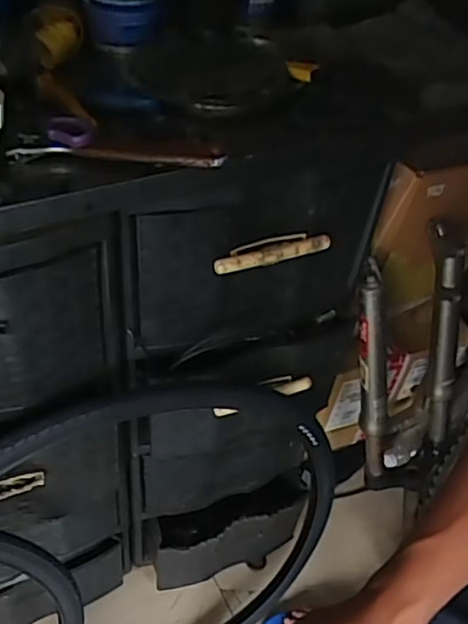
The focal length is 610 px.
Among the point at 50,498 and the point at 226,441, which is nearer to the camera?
the point at 50,498

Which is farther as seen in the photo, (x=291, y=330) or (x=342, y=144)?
(x=291, y=330)

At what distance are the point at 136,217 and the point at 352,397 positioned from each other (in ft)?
1.928

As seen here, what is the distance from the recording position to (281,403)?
0.823 meters

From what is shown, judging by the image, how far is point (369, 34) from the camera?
2.851ft

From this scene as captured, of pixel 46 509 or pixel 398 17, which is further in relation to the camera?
pixel 398 17

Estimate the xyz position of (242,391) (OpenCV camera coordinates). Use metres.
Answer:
(0.009, 0.098, 0.735)

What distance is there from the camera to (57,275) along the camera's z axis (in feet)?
1.894

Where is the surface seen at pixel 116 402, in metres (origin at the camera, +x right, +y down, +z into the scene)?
(-0.126, 0.098, 0.640)

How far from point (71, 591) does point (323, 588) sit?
565mm

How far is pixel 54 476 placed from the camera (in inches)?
28.13

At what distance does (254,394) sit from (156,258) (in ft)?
0.703

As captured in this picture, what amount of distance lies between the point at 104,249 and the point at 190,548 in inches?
23.28

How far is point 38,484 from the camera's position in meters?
0.690

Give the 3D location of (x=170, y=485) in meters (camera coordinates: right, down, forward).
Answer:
(-0.105, 0.284, 0.968)

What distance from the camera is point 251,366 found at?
2.567 feet

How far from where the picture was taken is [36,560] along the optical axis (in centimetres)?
69.1

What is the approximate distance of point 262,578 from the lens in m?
1.154

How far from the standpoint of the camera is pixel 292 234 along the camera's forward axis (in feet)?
2.347

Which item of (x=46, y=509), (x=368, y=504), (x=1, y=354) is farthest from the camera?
(x=368, y=504)

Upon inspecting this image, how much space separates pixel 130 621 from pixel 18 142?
2.873 ft

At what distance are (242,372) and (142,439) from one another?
0.661 feet

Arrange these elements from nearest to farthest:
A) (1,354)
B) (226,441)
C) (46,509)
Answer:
(1,354)
(46,509)
(226,441)
